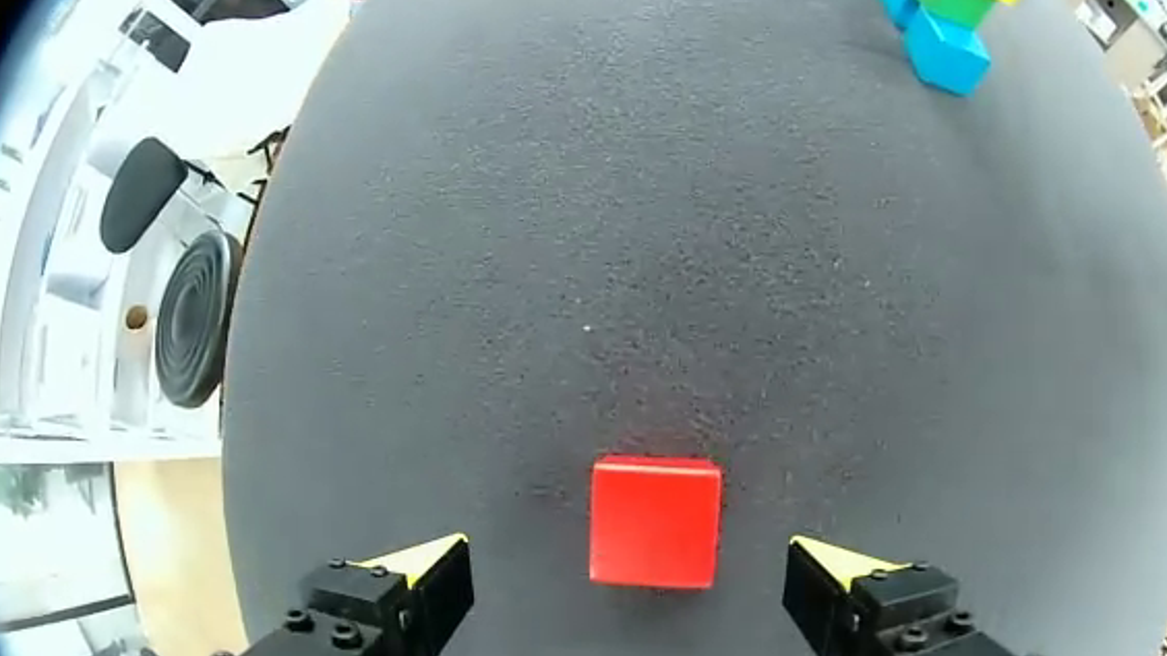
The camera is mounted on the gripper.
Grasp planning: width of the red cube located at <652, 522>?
roughly 32 millimeters
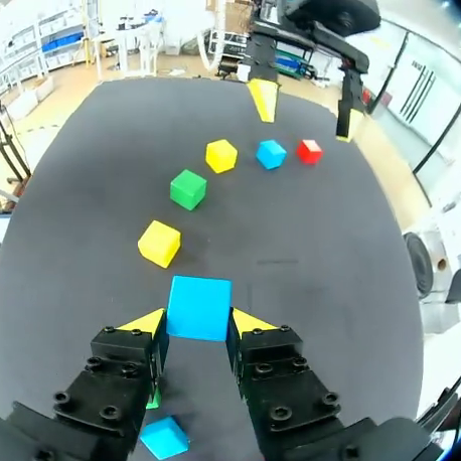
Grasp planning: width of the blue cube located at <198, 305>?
roughly 30 millimeters
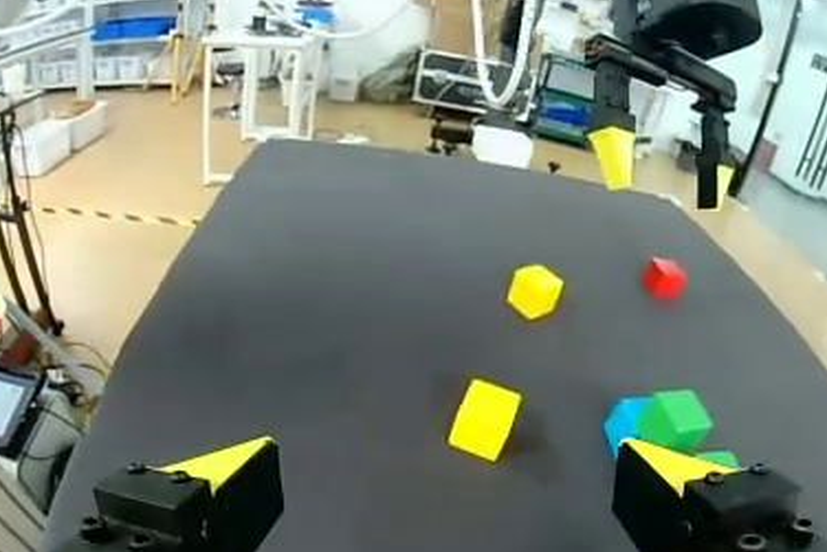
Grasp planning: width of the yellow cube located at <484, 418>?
roughly 30 millimeters
